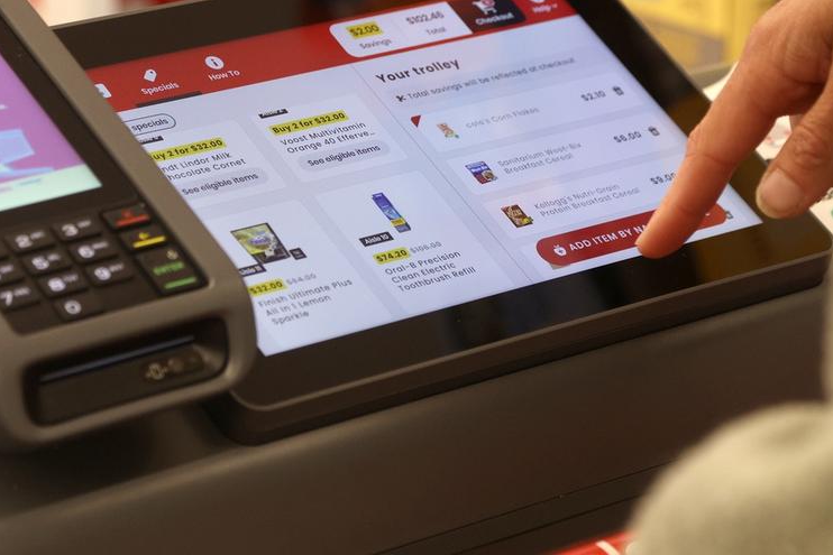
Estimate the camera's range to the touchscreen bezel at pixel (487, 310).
94.9 centimeters
